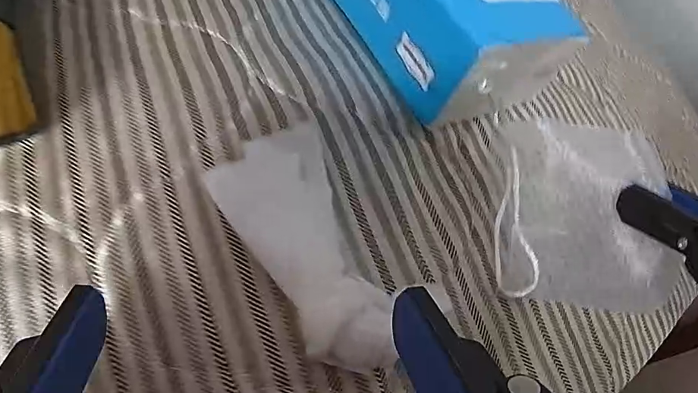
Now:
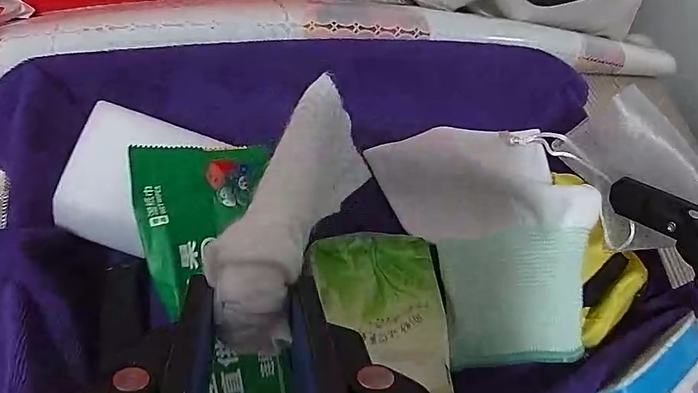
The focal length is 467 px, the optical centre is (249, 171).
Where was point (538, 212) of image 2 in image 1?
out of view
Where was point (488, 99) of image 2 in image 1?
out of view
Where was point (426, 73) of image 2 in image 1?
out of view
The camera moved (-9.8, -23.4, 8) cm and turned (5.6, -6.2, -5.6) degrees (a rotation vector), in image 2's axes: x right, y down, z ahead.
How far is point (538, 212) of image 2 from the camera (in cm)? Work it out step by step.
Match in image 1: out of view, so can't triangulate
Estimated depth ≈ 16.7 cm
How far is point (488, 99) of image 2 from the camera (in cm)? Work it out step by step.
Match in image 1: out of view, so can't triangulate
Estimated depth ≈ 26.5 cm
